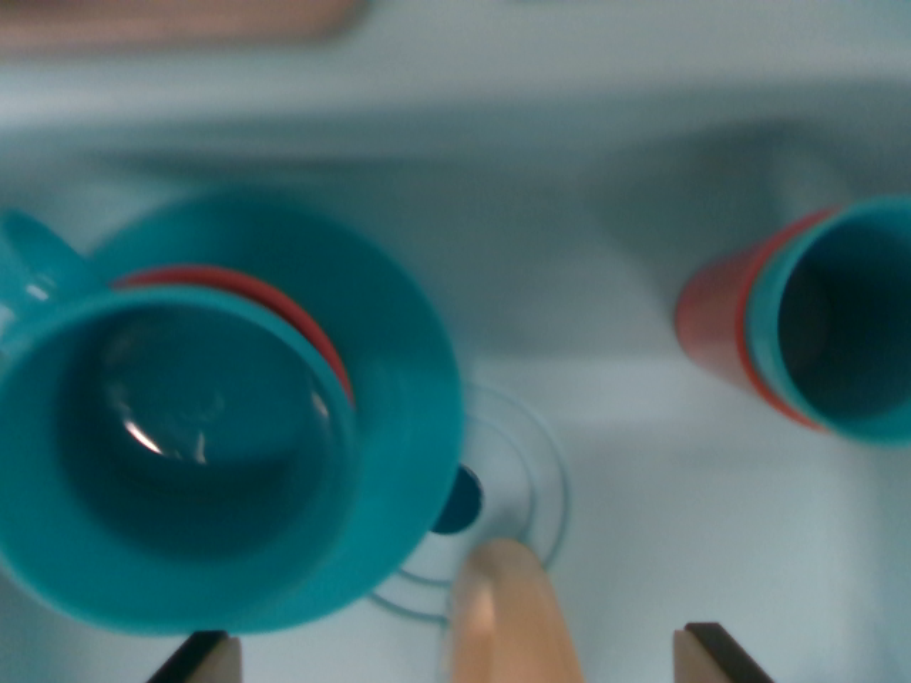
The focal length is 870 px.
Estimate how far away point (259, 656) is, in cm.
21.2
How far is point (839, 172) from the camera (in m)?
0.196
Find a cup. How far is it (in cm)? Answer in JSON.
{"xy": [178, 463], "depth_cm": 17.9}
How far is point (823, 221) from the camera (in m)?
0.142
